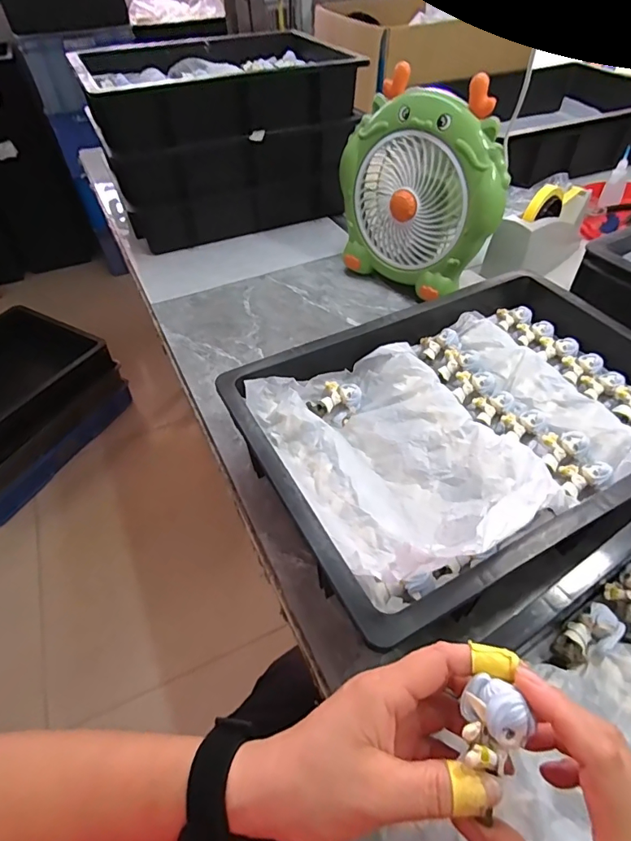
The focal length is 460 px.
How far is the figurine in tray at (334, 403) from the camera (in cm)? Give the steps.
Endpoints: (352, 383), (321, 419)
Physical size ≈ 5.4 cm
Size in pixels = √((352 − 321)² + (419 − 383)²) = 48 px
Depth = focal length × physical size ÷ size in pixels = 460 × 5.4 ÷ 48 = 51.8 cm
